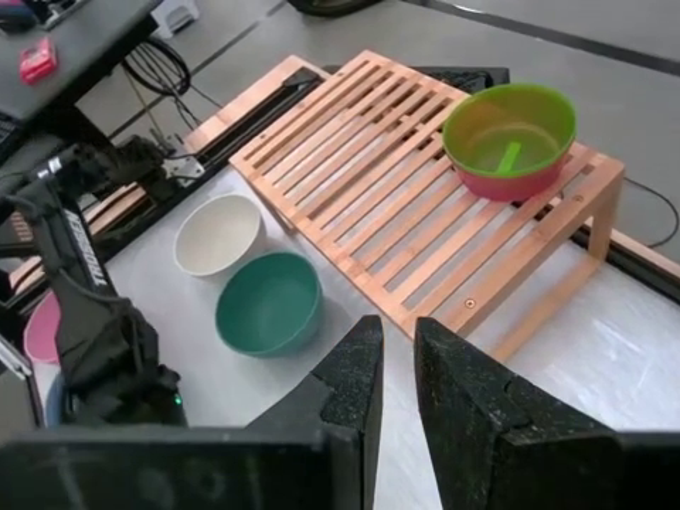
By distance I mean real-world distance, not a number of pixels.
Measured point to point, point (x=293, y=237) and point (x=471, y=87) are 691 mm apart.
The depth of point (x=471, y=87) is 1162 mm.
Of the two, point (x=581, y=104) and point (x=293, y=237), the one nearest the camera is point (x=293, y=237).
